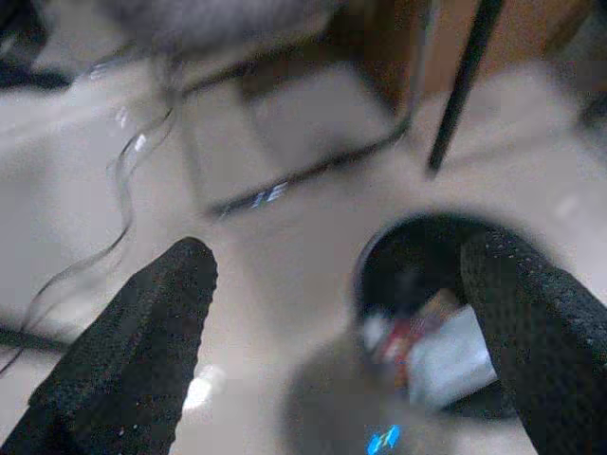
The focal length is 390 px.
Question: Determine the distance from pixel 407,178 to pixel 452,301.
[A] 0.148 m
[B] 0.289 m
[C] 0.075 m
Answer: [B] 0.289 m

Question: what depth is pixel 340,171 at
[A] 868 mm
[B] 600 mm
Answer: [A] 868 mm

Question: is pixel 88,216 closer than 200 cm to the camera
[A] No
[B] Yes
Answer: [B] Yes

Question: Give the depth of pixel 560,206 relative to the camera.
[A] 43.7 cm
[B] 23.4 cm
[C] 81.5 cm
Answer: [C] 81.5 cm

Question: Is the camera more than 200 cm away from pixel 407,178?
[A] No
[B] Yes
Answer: [A] No

